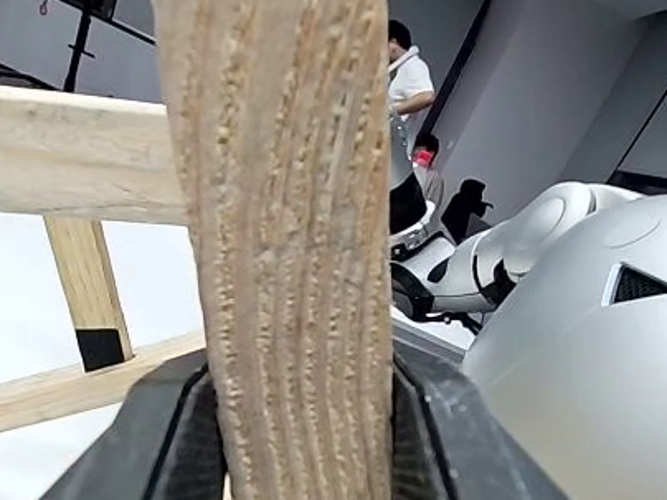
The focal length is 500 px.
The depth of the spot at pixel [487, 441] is 2.5 inches.
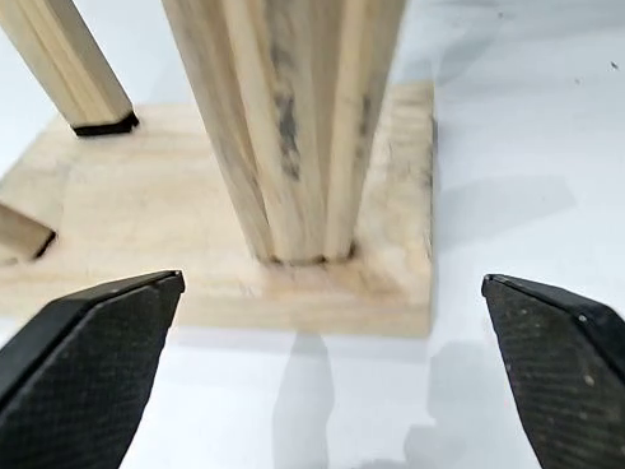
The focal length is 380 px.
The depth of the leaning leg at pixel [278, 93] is 3.5 inches.
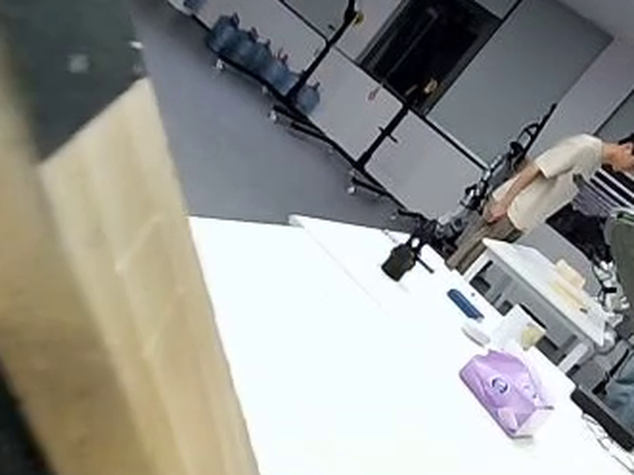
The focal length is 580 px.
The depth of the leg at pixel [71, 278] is 2.3 inches.
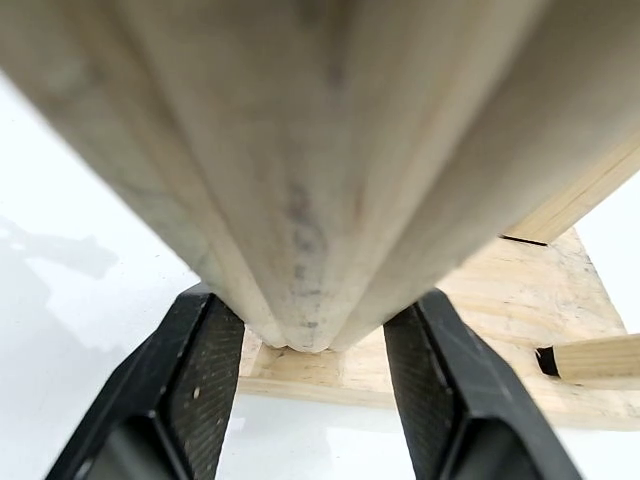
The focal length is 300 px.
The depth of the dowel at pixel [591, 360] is 5.0 inches.
